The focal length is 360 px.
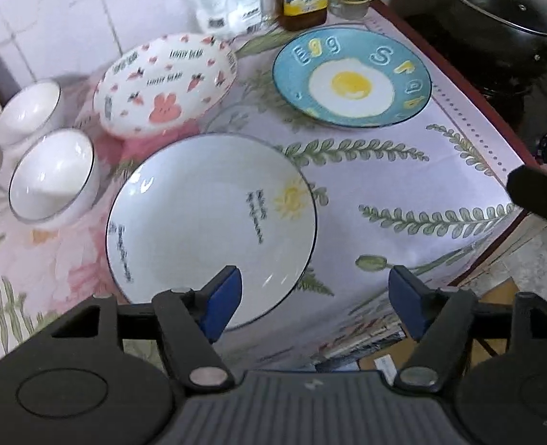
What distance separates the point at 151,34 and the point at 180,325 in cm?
52.7

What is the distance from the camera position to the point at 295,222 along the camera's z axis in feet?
1.047

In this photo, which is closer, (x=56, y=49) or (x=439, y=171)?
(x=439, y=171)

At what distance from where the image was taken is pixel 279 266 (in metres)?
0.308

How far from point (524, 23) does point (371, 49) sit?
0.789 ft

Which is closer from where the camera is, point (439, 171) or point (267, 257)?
point (267, 257)

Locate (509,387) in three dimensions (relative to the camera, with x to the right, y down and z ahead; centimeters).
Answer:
(4.2, 3.2, 5.1)

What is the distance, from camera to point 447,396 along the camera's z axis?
5.6 cm

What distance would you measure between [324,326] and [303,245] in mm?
89

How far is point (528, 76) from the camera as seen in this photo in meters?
0.424

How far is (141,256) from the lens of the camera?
12.47 inches

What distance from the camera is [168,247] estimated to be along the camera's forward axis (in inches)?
12.97

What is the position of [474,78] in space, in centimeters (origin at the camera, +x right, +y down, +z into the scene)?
(31.6, -22.5, 47.1)

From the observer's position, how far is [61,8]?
1.223 feet

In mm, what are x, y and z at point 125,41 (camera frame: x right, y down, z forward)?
(-236, -269, 468)

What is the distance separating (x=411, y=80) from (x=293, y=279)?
30.7cm

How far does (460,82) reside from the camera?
432 millimetres

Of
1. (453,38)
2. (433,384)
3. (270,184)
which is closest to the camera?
(433,384)

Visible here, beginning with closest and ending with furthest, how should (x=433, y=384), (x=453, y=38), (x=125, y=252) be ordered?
1. (x=433, y=384)
2. (x=125, y=252)
3. (x=453, y=38)

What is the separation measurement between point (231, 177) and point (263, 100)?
0.434ft

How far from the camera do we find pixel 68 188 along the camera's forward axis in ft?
1.262

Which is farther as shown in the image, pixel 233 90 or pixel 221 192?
pixel 233 90

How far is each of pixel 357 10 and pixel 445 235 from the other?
0.392 meters
